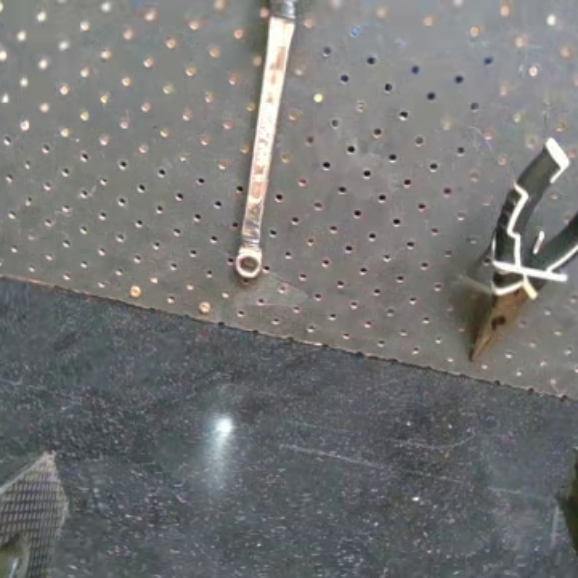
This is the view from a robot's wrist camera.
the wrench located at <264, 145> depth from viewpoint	31.7 centimeters
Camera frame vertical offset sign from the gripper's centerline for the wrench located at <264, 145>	up
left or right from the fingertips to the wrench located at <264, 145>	left
